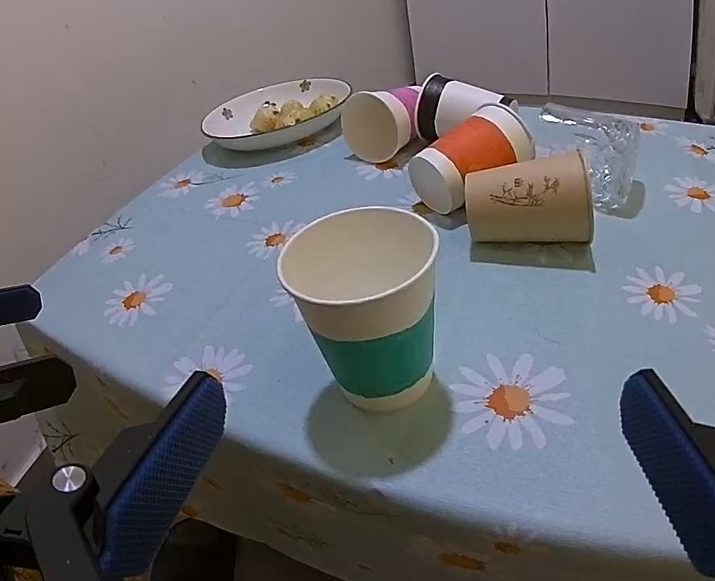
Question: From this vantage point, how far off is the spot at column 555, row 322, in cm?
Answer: 28.6 centimetres

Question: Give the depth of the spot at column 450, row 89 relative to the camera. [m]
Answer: 0.460 metres

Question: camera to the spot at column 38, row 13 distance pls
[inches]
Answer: 22.0 inches

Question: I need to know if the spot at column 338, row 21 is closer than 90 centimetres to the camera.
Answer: nope

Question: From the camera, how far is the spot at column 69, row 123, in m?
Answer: 0.679 metres

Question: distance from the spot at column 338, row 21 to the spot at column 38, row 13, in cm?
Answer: 92.1 centimetres

